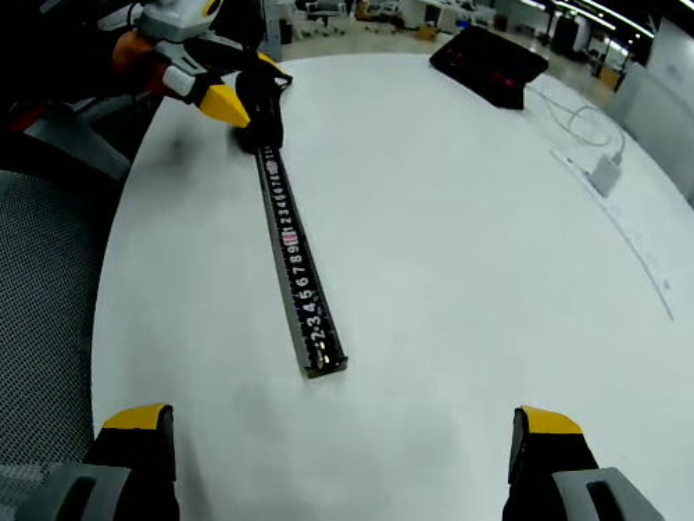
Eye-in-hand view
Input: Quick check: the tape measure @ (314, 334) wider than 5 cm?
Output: Nope.
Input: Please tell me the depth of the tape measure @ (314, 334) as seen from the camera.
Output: 0.175 m.
